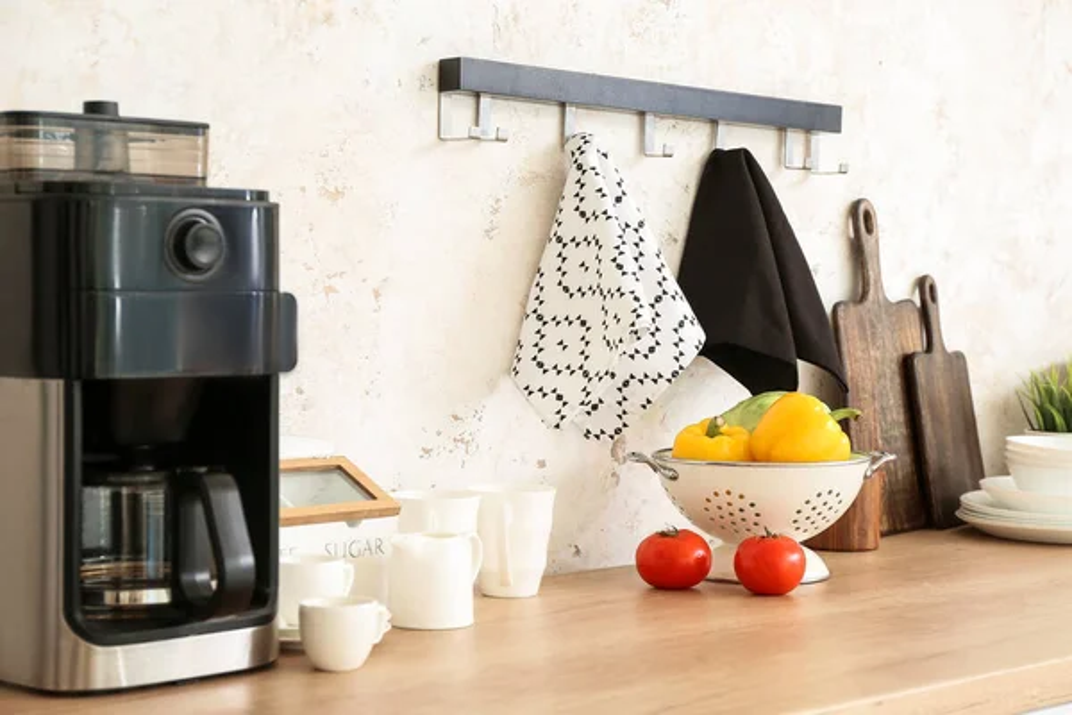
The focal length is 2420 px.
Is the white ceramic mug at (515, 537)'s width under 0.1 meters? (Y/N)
Y
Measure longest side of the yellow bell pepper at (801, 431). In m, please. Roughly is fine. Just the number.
0.1
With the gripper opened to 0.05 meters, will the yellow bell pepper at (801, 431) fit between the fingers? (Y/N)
N
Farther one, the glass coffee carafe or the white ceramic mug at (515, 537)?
white ceramic mug
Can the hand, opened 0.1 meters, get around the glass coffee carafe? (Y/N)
N
